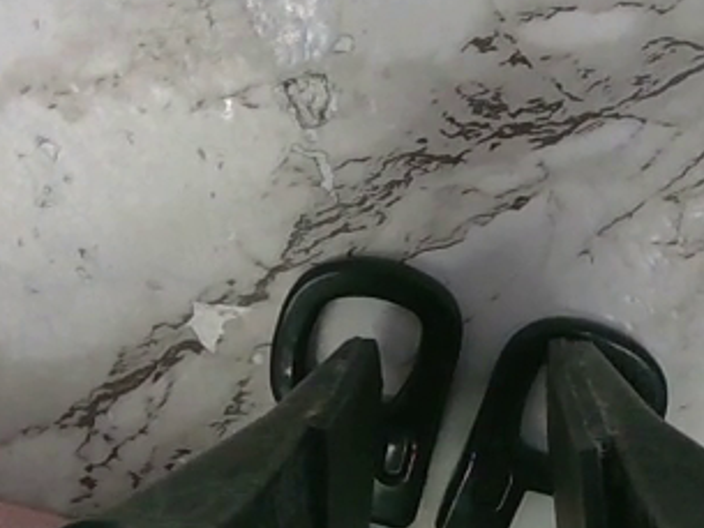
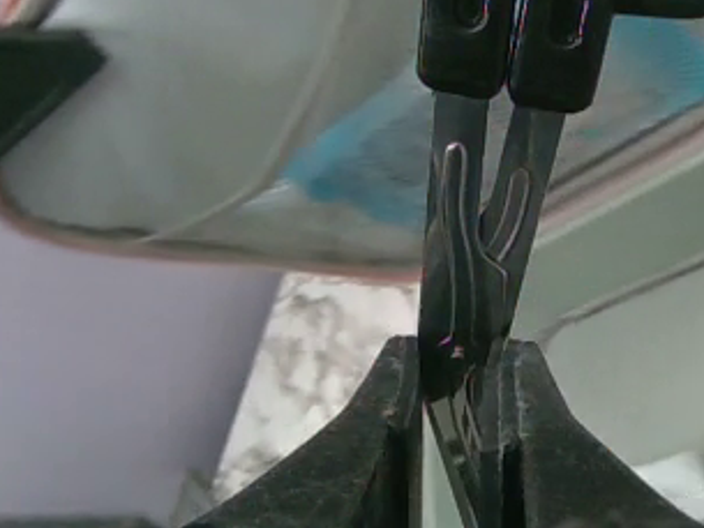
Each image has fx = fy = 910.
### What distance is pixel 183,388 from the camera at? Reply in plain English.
I'd estimate 30.9 in.

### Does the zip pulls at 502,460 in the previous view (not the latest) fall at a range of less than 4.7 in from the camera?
no

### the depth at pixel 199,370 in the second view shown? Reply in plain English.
About 31.0 in from the camera.

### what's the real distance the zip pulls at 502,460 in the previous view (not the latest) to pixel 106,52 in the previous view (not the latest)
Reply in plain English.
That's roughly 3.7 in.

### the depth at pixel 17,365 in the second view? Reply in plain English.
Its depth is about 28.5 in.

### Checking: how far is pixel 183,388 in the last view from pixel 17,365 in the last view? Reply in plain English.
It's about 5.0 in.

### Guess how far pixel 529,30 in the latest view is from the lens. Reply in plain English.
4.7 in.

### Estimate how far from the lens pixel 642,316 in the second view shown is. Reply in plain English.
About 16.7 in.

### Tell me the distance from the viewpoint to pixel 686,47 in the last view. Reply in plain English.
I'd estimate 11.4 in.

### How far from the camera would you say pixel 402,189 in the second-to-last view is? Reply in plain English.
Roughly 5.9 in from the viewpoint.

